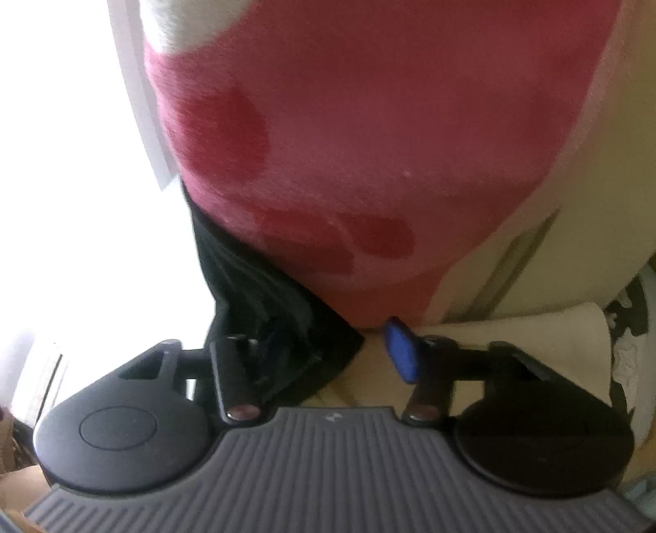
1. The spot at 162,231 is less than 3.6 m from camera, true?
yes
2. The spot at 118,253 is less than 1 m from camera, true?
no
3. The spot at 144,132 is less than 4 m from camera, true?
yes
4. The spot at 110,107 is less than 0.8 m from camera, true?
no
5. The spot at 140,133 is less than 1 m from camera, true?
no
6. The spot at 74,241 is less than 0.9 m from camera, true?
no
